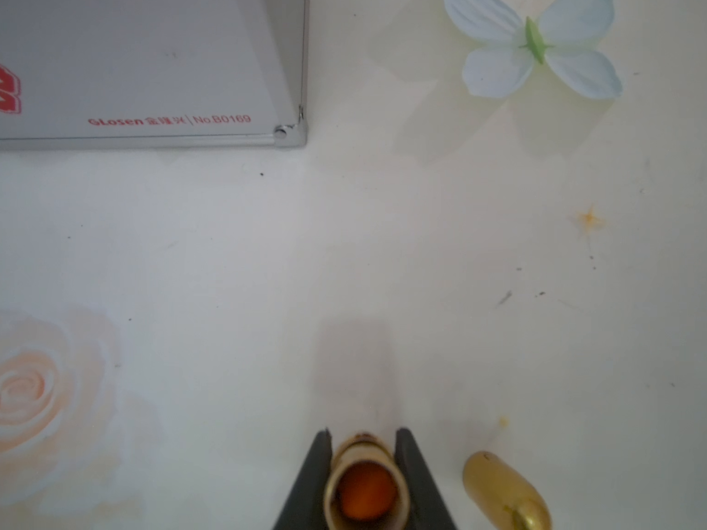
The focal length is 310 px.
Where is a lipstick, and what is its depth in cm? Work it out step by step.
Location: (366, 489)
Opposite edges: (327, 481), (405, 481)
Size in pixels = 405 − 327 = 78 px
Physical size ≈ 1.7 cm
Depth = focal length × physical size ÷ size in pixels = 310 × 1.7 ÷ 78 = 6.8 cm
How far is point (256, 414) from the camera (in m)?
0.135
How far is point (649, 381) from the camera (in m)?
0.139
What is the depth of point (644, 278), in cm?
15.0
